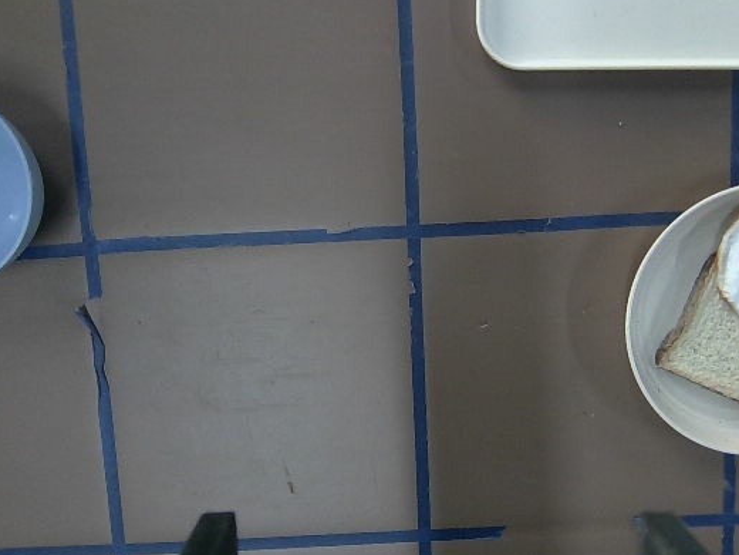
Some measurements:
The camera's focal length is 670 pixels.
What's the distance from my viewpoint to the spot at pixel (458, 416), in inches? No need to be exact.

roughly 20 in

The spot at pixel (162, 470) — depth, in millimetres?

roughly 530 mm

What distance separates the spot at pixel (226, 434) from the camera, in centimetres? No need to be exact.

roughly 52 cm

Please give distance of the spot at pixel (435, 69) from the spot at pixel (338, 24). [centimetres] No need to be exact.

roughly 7 cm

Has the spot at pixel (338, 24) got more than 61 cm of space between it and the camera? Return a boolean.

false

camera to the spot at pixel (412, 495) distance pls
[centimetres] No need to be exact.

roughly 53 cm

